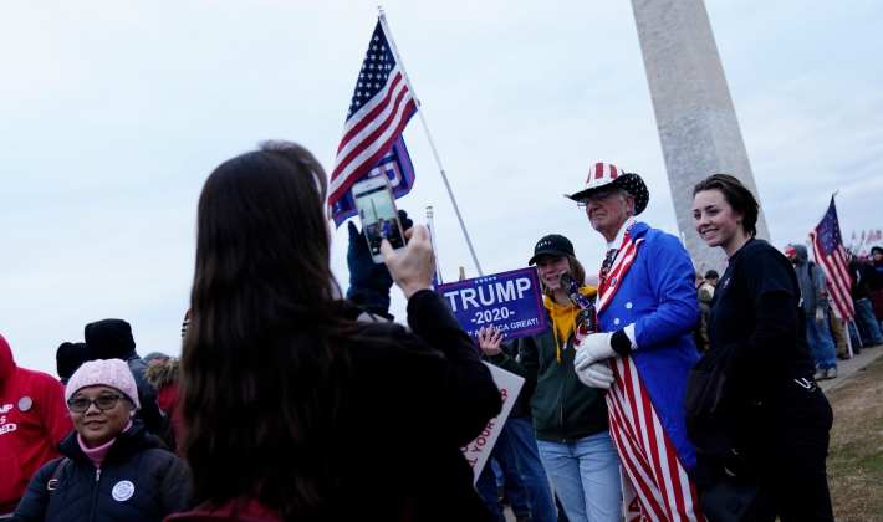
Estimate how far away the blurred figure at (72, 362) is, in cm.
579.3
